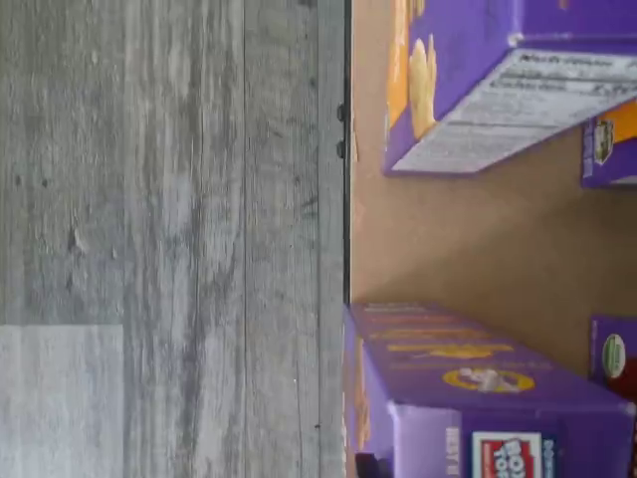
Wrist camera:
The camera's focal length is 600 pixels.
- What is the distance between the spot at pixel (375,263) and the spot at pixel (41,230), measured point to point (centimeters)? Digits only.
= 21.2
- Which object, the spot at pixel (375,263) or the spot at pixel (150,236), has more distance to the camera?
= spot at pixel (150,236)
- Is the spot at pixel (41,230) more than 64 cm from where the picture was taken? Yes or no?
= no
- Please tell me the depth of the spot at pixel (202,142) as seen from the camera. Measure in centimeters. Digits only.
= 38.0
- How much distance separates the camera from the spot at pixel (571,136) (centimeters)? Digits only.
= 31.8
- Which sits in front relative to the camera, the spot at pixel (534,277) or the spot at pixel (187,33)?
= spot at pixel (534,277)
